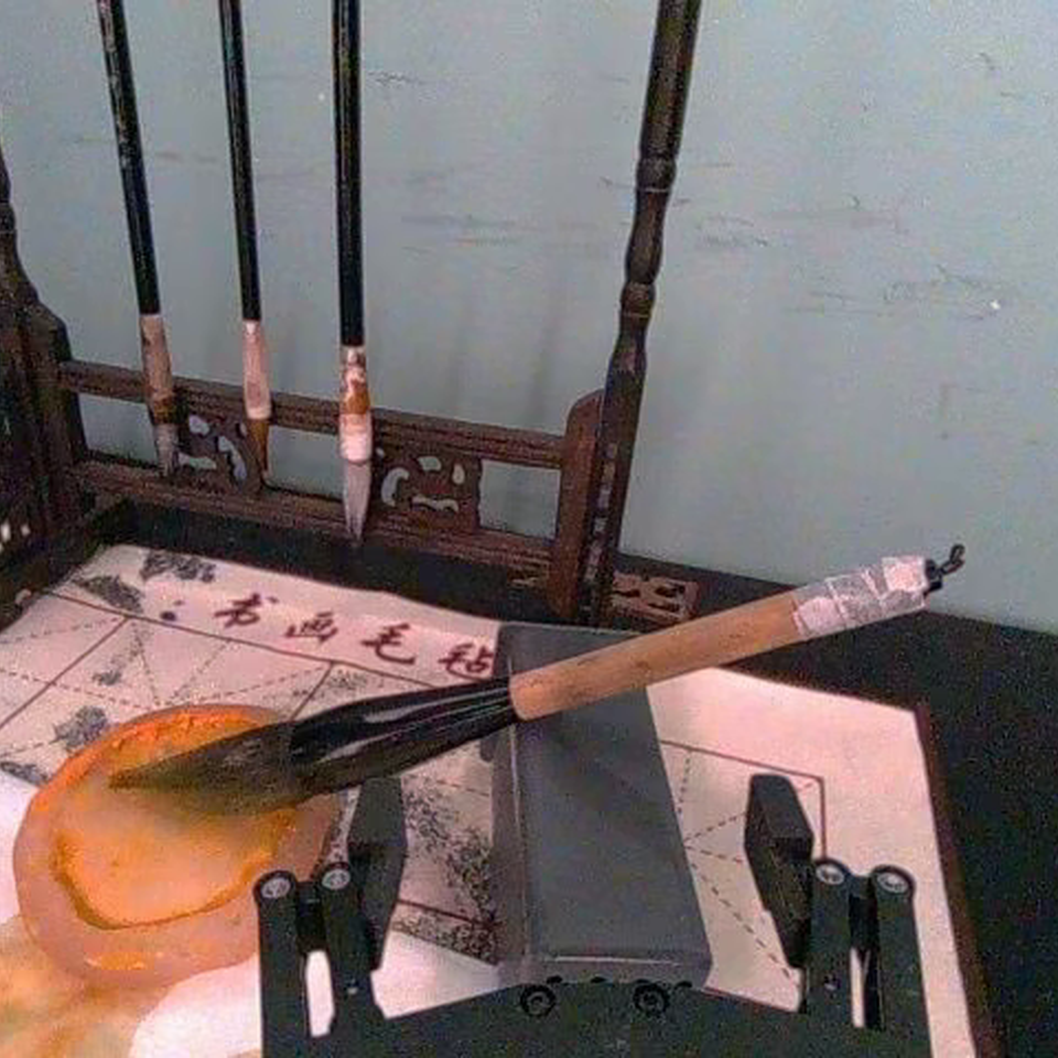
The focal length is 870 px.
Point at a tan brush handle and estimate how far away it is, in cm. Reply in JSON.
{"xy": [814, 618], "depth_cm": 21.0}
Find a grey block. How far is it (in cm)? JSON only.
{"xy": [594, 887], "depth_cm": 20.6}
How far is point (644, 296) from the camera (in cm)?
29.5
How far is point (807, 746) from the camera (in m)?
0.345
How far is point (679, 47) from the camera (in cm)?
25.9
